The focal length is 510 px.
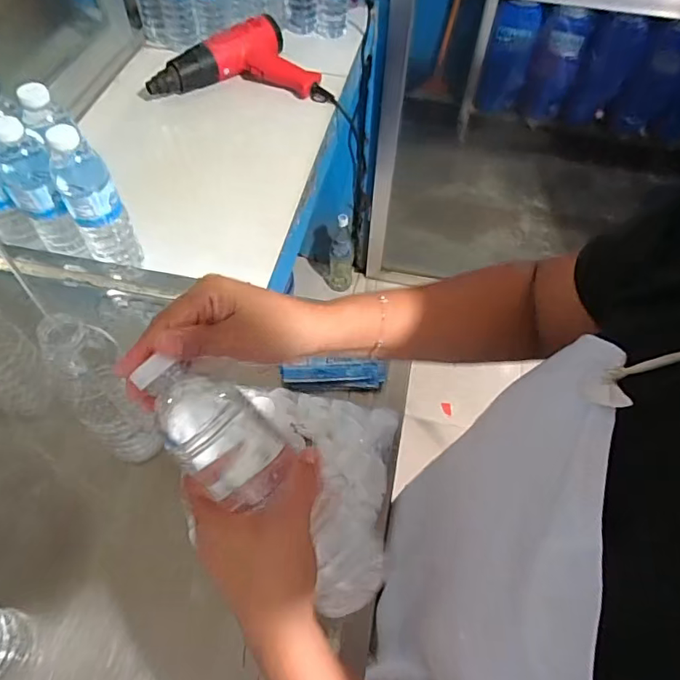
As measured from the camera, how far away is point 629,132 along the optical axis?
6.614ft

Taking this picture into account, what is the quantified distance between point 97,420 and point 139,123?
0.704 meters

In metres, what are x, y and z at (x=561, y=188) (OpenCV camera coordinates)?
(0.909, -0.622, 2.088)

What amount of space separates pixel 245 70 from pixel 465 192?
51.86 inches

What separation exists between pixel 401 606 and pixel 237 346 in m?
0.240

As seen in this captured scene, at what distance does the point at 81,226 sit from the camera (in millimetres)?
617

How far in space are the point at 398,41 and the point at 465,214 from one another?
0.859 m

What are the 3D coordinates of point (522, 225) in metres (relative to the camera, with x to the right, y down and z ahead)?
(0.711, -0.442, 1.976)

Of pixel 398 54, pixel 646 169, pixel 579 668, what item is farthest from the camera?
pixel 646 169

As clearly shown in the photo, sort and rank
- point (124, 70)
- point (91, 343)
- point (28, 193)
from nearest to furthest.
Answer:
point (91, 343)
point (28, 193)
point (124, 70)

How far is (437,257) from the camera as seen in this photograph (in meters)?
1.774

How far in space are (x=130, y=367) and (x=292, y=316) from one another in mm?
106

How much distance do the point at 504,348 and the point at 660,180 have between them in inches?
83.12

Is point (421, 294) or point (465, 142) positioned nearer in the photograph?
point (421, 294)

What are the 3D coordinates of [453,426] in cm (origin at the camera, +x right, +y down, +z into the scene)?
(34.6, 26.3, 152.4)

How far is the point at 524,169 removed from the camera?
213.3cm

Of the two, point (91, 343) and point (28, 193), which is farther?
point (28, 193)

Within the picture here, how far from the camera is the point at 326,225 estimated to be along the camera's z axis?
1.690m

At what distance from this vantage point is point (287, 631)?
273 millimetres

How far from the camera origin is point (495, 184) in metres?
2.104

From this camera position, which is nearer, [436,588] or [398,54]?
[436,588]

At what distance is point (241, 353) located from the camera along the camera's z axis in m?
0.334

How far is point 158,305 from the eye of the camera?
0.637 m
